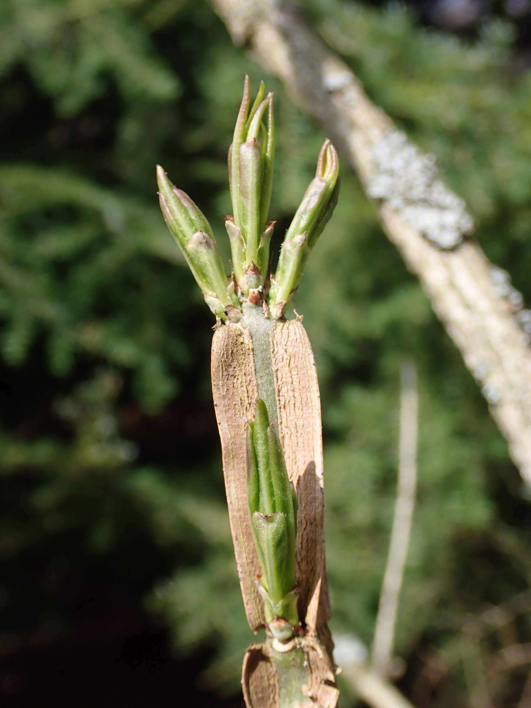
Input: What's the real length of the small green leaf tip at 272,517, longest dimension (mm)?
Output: 22
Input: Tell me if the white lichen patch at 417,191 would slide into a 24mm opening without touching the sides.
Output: Yes.
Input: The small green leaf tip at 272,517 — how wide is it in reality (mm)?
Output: 4
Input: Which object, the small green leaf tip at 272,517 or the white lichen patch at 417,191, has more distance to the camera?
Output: white lichen patch
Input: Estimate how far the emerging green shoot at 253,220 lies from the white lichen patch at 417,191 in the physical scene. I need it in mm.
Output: 78
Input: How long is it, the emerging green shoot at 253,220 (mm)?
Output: 24
